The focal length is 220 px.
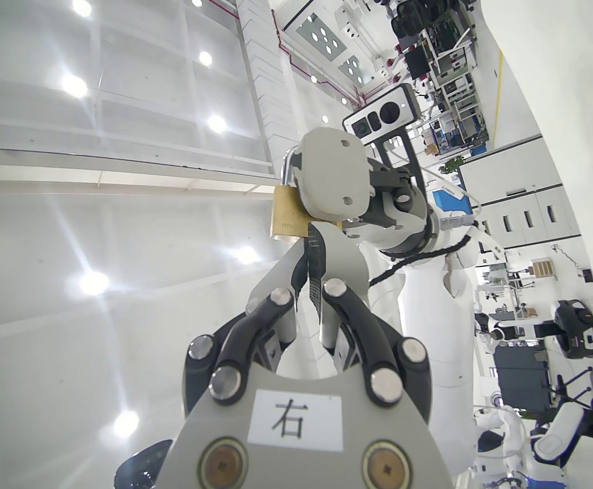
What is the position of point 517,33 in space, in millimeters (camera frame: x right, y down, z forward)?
(317, -283, 274)

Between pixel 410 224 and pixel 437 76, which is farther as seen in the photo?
pixel 437 76

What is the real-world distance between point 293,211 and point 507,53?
1.677ft

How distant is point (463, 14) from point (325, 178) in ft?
16.866

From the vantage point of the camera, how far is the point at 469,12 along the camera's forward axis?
302.6 cm

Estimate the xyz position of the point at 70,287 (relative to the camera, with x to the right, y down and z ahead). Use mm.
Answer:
(-3317, 838, 2956)

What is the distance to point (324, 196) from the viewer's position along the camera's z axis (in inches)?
5.28

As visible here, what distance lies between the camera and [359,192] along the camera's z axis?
141mm

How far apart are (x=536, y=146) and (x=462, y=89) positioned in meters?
4.291

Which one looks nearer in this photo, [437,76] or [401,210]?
[401,210]

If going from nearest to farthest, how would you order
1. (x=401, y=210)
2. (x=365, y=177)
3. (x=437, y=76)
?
(x=365, y=177) → (x=401, y=210) → (x=437, y=76)

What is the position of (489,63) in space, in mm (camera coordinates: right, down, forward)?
(2944, -2543, 3088)

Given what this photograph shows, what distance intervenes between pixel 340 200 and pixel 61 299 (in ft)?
14.781

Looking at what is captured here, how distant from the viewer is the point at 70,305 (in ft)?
9.604

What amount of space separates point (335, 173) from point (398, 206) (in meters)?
0.060

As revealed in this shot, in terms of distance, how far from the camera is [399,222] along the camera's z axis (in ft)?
0.561

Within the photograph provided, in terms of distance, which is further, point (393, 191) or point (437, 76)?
point (437, 76)

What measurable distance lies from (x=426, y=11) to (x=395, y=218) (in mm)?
4575

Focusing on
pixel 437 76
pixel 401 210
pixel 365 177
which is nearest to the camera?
pixel 365 177

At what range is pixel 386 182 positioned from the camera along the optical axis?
15.5 cm

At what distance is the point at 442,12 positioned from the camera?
2.862m

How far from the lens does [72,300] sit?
295.1 cm

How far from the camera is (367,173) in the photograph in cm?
14.6
